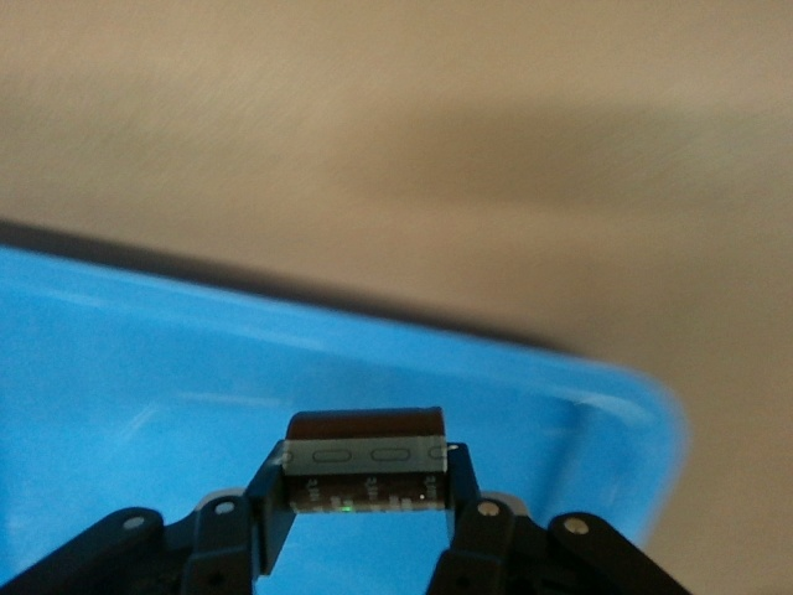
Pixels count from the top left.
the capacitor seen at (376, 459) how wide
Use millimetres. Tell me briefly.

The width of the capacitor seen at (376, 459) is 29mm.

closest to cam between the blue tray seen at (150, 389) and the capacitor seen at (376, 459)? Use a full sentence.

Of the capacitor seen at (376, 459) and the blue tray seen at (150, 389), the one nearer the lens is the capacitor.

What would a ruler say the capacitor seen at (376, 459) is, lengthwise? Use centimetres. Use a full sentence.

Based on the photo, the length of the capacitor seen at (376, 459) is estimated at 4.8cm.

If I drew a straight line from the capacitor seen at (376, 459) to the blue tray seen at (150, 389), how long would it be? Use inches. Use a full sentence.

Measured point to point, the capacitor seen at (376, 459) and the blue tray seen at (150, 389) are 4.9in apart.

